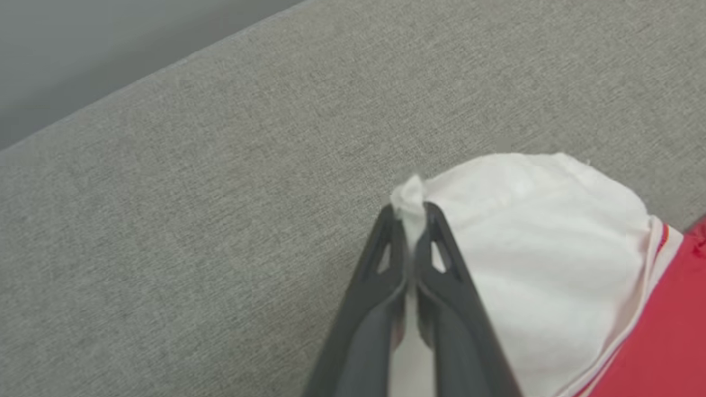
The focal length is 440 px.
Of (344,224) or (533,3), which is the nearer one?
(344,224)

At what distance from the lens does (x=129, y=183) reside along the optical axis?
8.07 inches

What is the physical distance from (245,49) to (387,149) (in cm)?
9.3

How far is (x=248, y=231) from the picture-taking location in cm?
19.2

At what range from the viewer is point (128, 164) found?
20.9 centimetres

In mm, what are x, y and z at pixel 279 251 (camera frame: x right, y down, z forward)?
(-31, 22, 189)

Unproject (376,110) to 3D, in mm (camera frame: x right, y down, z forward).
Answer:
(11, -42, 208)

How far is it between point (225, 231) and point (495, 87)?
14.2 centimetres

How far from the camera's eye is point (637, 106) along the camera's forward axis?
0.656 ft

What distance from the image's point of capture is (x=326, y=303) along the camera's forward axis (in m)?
0.18

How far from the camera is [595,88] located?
0.20 meters

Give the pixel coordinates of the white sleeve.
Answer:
(540, 257)

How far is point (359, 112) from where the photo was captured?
0.21m

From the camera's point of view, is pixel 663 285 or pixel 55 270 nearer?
pixel 663 285

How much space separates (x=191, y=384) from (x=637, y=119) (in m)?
0.23

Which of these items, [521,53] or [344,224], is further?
[521,53]

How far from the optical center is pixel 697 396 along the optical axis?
0.16 m

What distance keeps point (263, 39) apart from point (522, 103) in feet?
0.45
